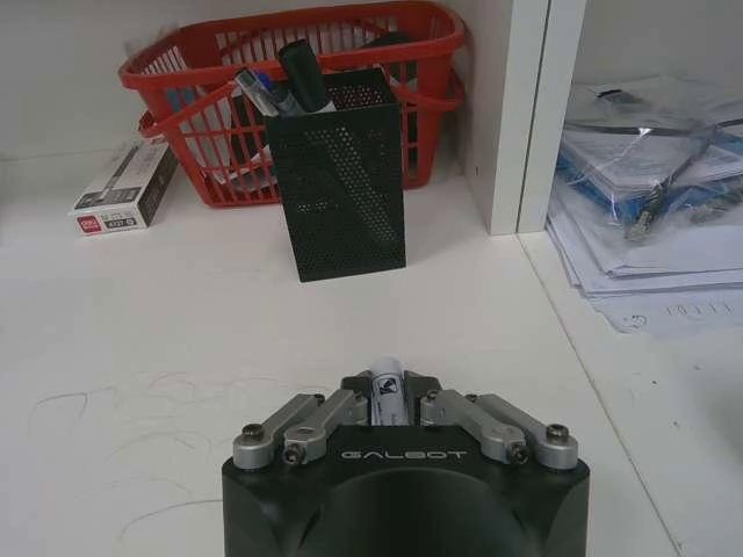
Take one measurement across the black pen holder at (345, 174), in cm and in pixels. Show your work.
Physical span ≈ 7.0 cm
Opposite edges: (278, 185), (401, 166)
Span in the image = sqrt((401 - 278)^2 + (185 - 166)^2) = 124 px
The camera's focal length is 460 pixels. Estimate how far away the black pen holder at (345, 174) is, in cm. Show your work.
Distance = focal length * physical span / span in the image = 460 * 7.0 / 124 = 26.0 cm
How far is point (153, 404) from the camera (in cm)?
23.7
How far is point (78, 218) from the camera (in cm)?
36.4
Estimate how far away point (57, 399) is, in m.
0.245
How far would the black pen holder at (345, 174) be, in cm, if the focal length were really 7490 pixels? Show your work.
Distance = focal length * physical span / span in the image = 7490 * 7.0 / 124 = 422.8 cm
